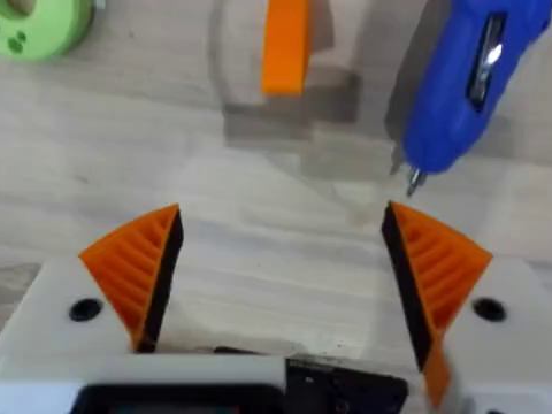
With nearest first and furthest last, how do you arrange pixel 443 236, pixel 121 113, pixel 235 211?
pixel 443 236, pixel 121 113, pixel 235 211

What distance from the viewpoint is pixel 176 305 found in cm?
40.9

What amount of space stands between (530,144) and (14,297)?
0.48m

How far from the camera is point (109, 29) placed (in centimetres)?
28.0

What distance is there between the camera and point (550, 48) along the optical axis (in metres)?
0.26

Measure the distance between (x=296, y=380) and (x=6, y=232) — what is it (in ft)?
1.00

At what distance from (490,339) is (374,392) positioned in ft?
1.15

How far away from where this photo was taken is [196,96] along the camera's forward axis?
29.7 cm

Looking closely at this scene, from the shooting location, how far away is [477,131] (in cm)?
24.6

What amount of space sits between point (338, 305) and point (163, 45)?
0.26 meters

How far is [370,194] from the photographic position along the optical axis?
0.32 m

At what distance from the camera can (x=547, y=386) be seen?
9.9 centimetres

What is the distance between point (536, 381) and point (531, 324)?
0.064 ft

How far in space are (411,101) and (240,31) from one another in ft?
0.40

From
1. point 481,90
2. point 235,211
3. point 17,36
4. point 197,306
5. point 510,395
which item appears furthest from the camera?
point 197,306

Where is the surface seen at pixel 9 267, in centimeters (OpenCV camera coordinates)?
(-25.7, 5.8, 40.8)

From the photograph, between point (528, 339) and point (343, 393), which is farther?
point (343, 393)

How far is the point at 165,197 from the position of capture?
34.5 centimetres

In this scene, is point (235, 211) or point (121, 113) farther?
point (235, 211)

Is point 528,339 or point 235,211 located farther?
point 235,211

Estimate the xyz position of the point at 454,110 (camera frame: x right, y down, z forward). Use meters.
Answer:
(0.102, -0.055, 0.238)

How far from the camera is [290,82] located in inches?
7.83

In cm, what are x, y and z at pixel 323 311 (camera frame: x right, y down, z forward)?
(4.4, 9.6, 39.1)
